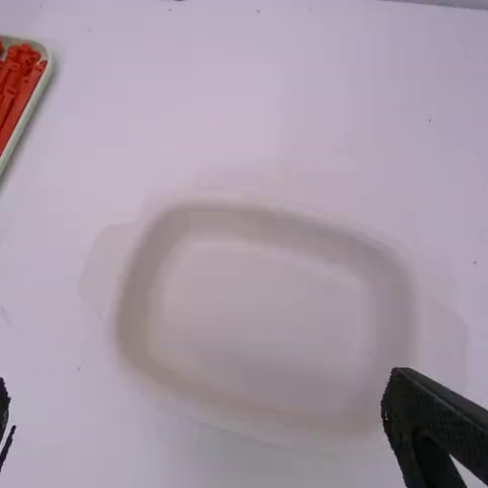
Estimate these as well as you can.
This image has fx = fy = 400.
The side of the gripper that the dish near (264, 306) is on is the right.
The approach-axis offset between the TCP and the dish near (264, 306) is 17 centimeters.
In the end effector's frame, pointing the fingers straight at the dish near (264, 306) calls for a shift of 5 centimeters right and 9 centimeters down.
